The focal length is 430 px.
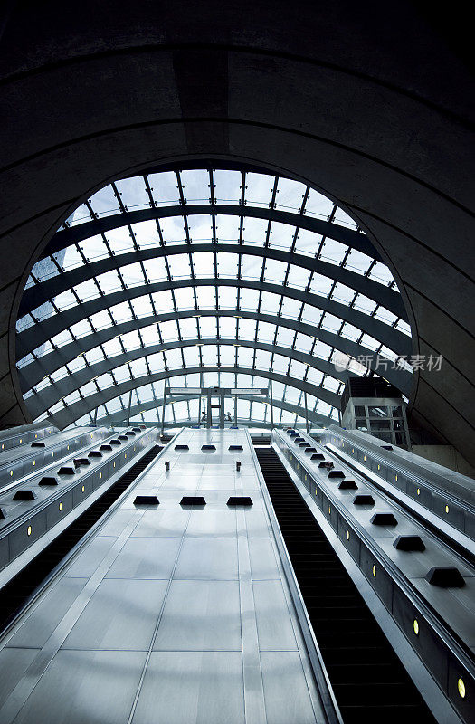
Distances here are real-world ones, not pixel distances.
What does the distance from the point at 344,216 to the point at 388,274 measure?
393 centimetres

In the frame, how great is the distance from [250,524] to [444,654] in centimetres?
495

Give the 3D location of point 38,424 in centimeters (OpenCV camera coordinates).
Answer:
(-1094, 346, 2347)

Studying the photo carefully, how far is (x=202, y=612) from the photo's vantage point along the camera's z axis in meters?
5.56

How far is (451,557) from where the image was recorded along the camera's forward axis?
7098 mm

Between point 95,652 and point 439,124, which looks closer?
point 95,652

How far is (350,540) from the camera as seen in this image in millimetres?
8516

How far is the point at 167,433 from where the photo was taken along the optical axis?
33969 mm

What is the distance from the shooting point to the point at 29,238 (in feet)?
52.2

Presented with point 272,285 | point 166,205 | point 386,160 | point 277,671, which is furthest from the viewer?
point 272,285

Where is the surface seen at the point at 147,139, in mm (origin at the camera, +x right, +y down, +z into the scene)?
(-2803, -6950, 13359)

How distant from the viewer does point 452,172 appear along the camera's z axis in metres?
10.7

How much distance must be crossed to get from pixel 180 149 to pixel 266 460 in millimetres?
13306

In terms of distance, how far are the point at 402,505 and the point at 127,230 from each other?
2119 cm

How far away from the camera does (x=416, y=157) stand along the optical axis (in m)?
11.1

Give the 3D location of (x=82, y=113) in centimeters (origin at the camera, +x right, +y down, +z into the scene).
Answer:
(-407, -654, 1124)

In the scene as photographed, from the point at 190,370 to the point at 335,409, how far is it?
47.0ft

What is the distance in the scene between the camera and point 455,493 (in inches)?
402

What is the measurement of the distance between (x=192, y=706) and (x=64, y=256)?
25345 millimetres

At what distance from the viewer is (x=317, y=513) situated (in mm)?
11148

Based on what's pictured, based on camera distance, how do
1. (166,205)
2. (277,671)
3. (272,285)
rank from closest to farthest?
(277,671), (166,205), (272,285)
